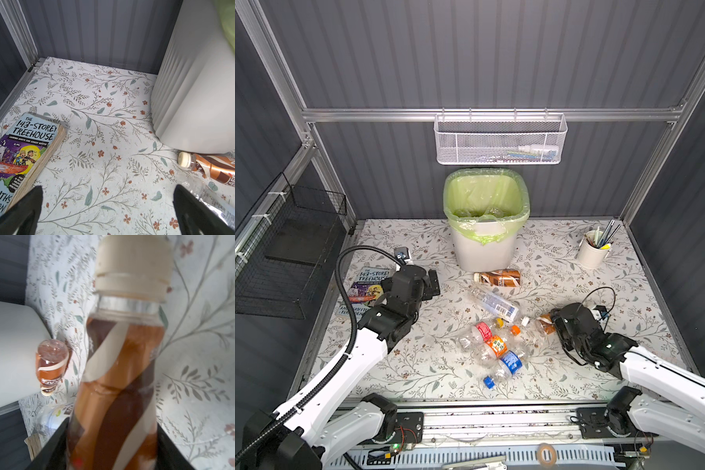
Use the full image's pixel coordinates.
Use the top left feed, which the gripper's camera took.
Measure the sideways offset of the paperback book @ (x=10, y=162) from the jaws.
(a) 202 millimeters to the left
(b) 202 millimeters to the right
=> a
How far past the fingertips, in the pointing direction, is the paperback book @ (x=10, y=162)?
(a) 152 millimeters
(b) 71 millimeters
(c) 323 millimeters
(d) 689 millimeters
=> a
